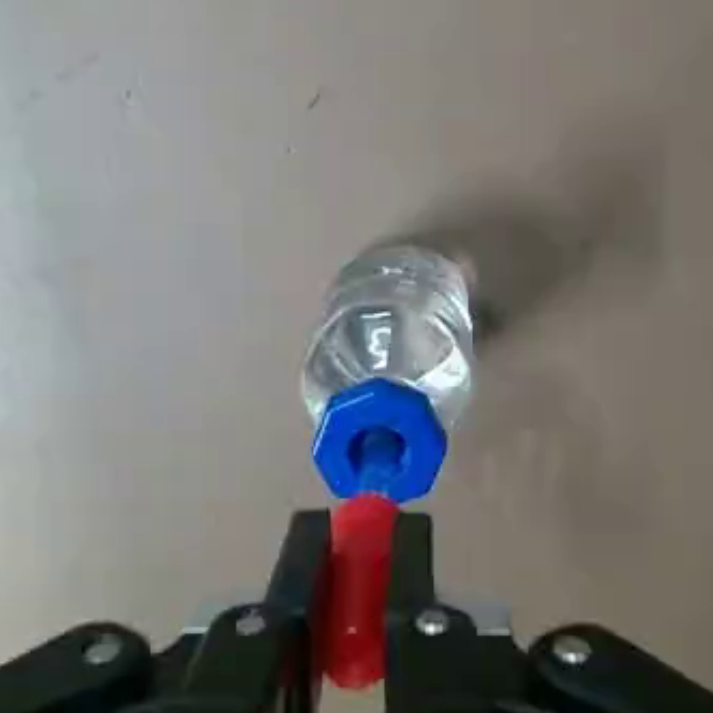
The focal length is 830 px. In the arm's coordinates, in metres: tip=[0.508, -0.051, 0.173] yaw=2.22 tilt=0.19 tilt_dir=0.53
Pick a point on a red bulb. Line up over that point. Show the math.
Red bulb: pixel (359, 591)
Going straight down, the gripper lands at: (384, 391)
Error right in the image ≈ 0.001 m
Error up in the image ≈ 0.008 m (measured in the arm's xy plane; from this camera angle, the point appears below the landing spot)
Image right, in the arm's axes = (cos(yaw), sin(yaw)) = (cos(2.22), sin(2.22)) = (-0.605, 0.797)
Image up, in the arm's axes = (-sin(yaw), cos(yaw)) = (-0.797, -0.605)
Move = error right × image right + error up × image up = 0.001 × (-0.605, 0.797) + 0.008 × (-0.797, -0.605) = (-0.007, -0.004) m
Target = tip + move = (0.508, -0.051) + (-0.007, -0.004) = (0.501, -0.055) m
Distance to move = √((-0.007)² + (-0.004)²) = 0.008 m
Already lined up (within 0.02 m)? 0.008 < 0.02, so yes
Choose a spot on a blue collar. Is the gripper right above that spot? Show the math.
Blue collar: pixel (376, 439)
Going straight down, the gripper lands at: (384, 391)
Error right in the image ≈ -0.003 m
Error up in the image ≈ -0.015 m
Image right, in the arm's axes = (cos(yaw), sin(yaw)) = (cos(2.22), sin(2.22)) = (-0.605, 0.797)
Image up, in the arm's axes = (-sin(yaw), cos(yaw)) = (-0.797, -0.605)
Move = error right × image right + error up × image up = -0.003 × (-0.605, 0.797) + (-0.015) × (-0.797, -0.605) = (0.014, 0.007) m
Target = tip + move = (0.508, -0.051) + (0.014, 0.007) = (0.522, -0.044) m
Distance to move = √(0.014² + 0.007²) = 0.016 m
Lined up (within 0.02 m)? 0.016 < 0.02, so yes
